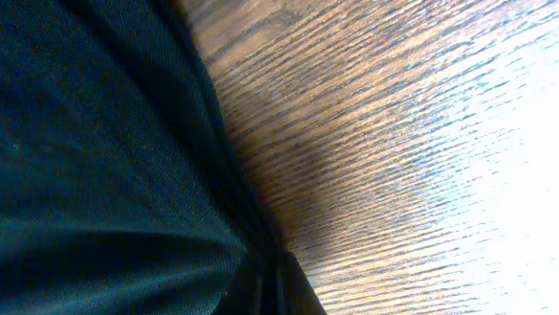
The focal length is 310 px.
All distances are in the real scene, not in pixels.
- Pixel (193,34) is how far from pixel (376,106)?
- They're about 51 mm apart.
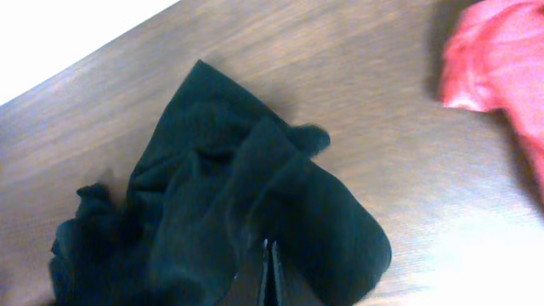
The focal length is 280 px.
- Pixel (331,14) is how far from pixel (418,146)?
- They're about 169 mm apart.
